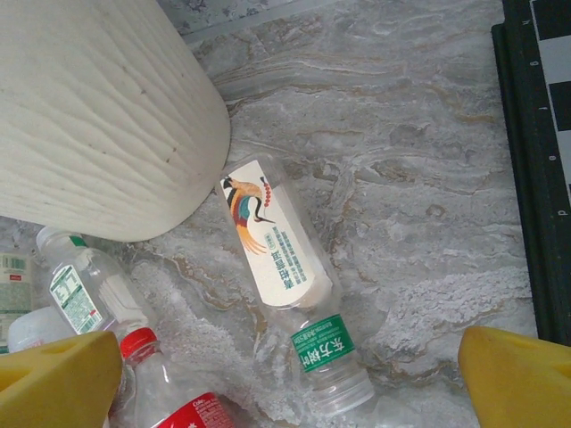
Q1. The chequered board located at column 544, row 134 is how far from the bin wall located at column 90, row 117? Use a full sentence.
A1. The vector from the bin wall located at column 90, row 117 to the chequered board located at column 544, row 134 has a length of 30.7 cm.

Q2. depth from camera for the chequered board located at column 544, row 134
Use a full sentence.
A2. The z-distance from the camera to the chequered board located at column 544, row 134 is 24.3 cm.

Q3. Let me know how far beyond the bin wall located at column 90, row 117 the surface at column 56, row 334 sits along the viewing direction. Use a full sentence.
A3. Relative to the bin wall located at column 90, row 117, the surface at column 56, row 334 is further back by 9.7 cm.

